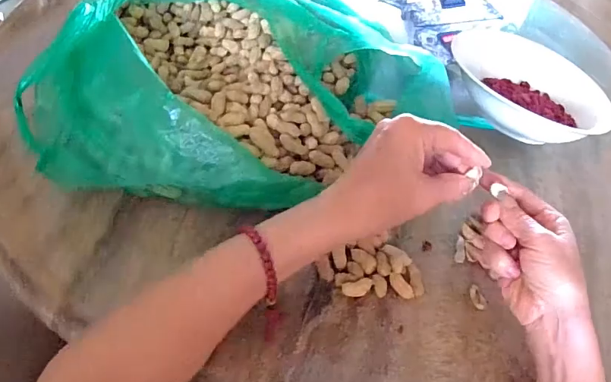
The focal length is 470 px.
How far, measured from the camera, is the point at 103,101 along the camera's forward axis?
35.7cm

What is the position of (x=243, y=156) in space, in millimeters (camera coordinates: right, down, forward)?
(-47, -27, 356)

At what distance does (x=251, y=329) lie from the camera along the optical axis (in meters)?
0.33

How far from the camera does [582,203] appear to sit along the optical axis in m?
0.47

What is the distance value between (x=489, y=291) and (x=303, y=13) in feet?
0.99

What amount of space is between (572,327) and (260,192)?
0.823 feet

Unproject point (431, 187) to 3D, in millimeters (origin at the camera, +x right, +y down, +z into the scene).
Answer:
(86, -3, 314)

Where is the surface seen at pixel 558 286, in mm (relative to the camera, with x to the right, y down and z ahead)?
(168, 60, 274)

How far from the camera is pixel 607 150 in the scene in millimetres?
559

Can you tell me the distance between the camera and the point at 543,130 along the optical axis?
441 millimetres

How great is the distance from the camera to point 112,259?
14.12 inches

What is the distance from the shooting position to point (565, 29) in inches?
31.61

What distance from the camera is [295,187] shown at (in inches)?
14.69

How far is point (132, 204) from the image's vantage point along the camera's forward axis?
0.41 m
